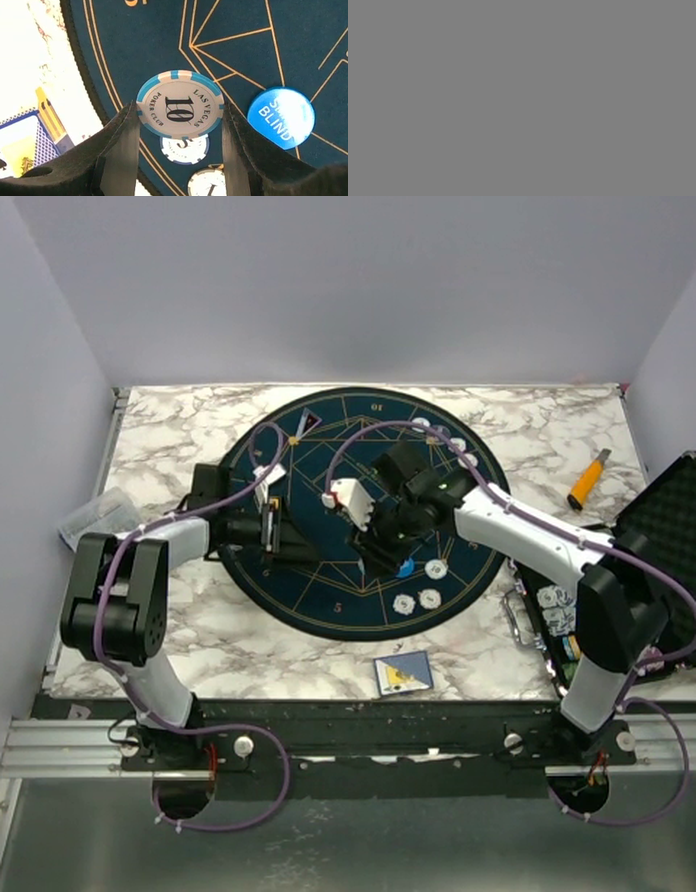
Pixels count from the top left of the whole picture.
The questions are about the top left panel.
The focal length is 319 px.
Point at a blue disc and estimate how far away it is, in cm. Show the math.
Location: (281, 117)
Opposite edges: (256, 96), (310, 134)
Size in the image = sqrt((310 - 256)**2 + (134 - 96)**2) = 66 px
Real size ~ 5.0 cm
Distance = focal length * real size / size in the image = 319 * 5.0 / 66 = 24.2 cm
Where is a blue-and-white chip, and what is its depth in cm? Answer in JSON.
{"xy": [179, 102], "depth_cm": 13.9}
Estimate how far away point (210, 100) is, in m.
0.139
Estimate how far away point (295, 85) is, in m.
0.236
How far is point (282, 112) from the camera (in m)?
0.237
